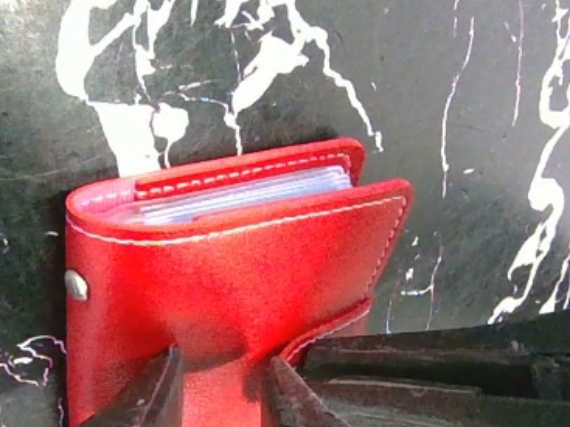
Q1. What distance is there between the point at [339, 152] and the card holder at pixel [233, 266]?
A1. about 3.9 cm

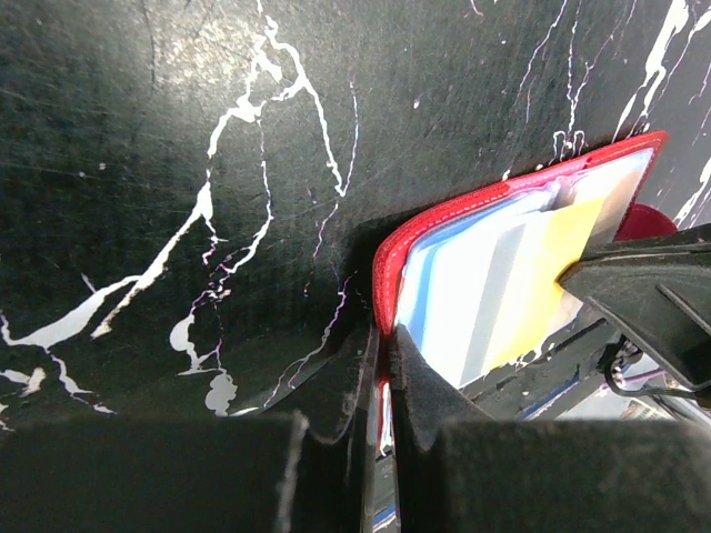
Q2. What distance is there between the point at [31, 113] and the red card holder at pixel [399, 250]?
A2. about 8.1 cm

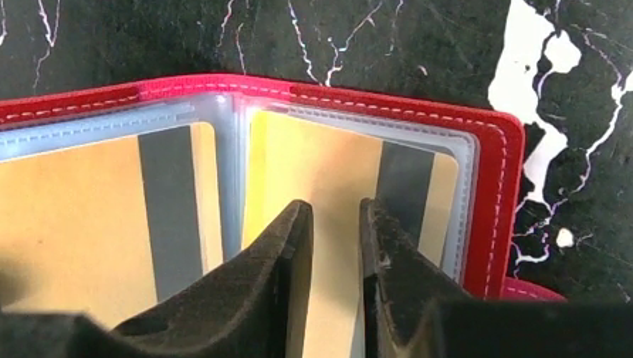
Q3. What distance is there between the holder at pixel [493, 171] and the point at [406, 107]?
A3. about 2.5 cm

